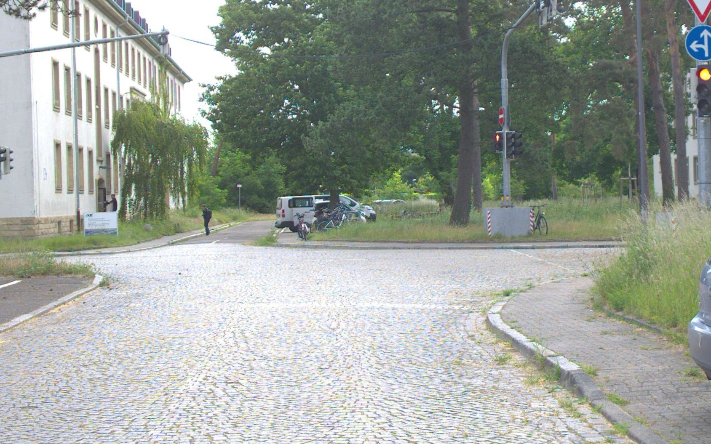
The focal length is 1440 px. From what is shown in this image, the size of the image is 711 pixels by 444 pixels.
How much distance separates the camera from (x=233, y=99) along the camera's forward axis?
66.1m

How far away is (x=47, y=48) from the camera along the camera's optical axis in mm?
57064

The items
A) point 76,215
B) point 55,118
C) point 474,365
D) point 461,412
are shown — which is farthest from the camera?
point 76,215

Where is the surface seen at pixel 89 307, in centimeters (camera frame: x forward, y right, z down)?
(2185, -403, 129)

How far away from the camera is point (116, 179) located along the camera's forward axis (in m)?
74.8

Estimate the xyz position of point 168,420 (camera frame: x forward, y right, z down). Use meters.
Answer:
(10.02, -1.30, 1.37)

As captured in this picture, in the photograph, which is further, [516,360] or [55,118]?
[55,118]

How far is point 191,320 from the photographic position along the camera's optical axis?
60.4 ft

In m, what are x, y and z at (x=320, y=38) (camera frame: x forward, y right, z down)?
(63.29, -1.52, -8.01)

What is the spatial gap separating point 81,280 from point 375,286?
6210mm

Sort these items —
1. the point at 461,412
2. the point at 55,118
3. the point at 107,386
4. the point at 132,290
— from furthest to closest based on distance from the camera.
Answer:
the point at 55,118 > the point at 132,290 > the point at 107,386 > the point at 461,412

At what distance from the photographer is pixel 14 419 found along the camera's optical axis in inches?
409

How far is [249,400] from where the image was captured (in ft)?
36.6

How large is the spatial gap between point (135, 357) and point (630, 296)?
5.89m

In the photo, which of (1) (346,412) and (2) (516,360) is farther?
(2) (516,360)

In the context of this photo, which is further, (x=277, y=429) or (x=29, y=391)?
(x=29, y=391)

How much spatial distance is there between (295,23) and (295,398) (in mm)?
54387

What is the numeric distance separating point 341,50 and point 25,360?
49.5 meters

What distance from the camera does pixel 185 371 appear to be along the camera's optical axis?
12.8 meters

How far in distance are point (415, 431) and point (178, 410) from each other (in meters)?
2.07

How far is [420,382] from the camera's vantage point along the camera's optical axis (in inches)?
474

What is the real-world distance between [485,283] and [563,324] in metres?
8.75

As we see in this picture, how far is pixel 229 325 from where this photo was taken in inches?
689
